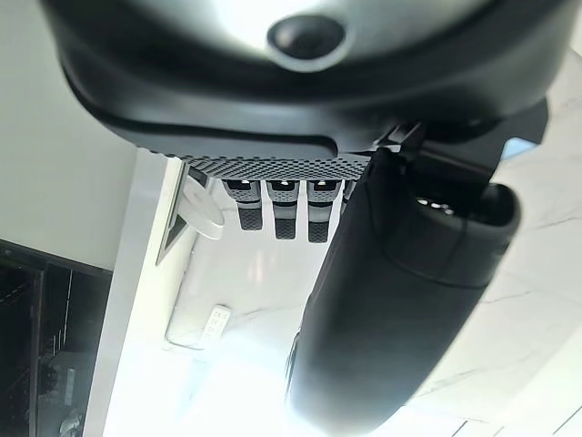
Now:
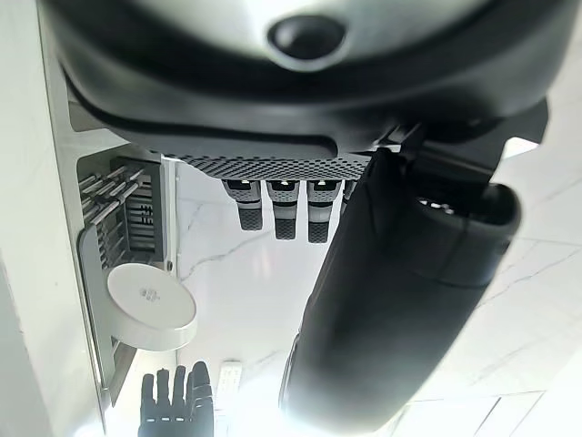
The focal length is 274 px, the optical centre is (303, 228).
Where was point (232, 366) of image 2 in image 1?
[222, 310]
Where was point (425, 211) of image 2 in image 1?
on the gripper
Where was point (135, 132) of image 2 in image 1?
on the gripper
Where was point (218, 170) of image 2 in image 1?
on the gripper
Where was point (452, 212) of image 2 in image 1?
on the gripper
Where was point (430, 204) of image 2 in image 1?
on the gripper
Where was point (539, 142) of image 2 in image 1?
on the gripper
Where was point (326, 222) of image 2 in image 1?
on the gripper
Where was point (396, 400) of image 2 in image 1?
on the gripper
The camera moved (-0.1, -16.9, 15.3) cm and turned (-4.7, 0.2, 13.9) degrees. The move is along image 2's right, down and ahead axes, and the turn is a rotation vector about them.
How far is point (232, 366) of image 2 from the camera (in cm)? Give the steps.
Match in image 1: (222, 310)
Lens distortion: small
Without the rotation = (222, 310) rotated by (4.7, -0.2, -13.9) degrees = (242, 303)
Parallax in y = 303 - 366 = -63 px
Pixels from centre = 303 - 228 = 75 px
Depth = (focal length * move down - pixels from centre * move ahead) / parallax = (274 * (-16.9) - 75 * 15.3) / (-63) = (-4630.6 - 1147.5) / (-63) = -5778.1 / (-63) = 91.7 cm
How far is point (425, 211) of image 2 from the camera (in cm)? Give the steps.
Match in image 1: it moves with the camera, so can't triangulate
Estimated depth ≈ 5.7 cm
